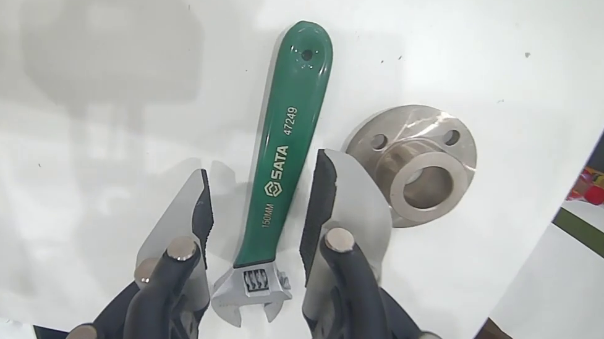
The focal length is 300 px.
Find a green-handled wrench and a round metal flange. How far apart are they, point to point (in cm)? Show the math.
Green-handled wrench: at (303, 60), depth ≈ 11.3 cm
Round metal flange: at (416, 153), depth ≈ 11.1 cm
Gap across the image ≈ 5.6 cm
Depth gap = 11.3 - 11.1 = 0.2 cm
Straight-line distance = √(gap across the image² + depth gap²) = √(5.6² + 0.2²) = 5.6 cm
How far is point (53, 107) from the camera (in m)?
0.130
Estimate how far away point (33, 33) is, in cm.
11.8
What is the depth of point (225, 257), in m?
0.160
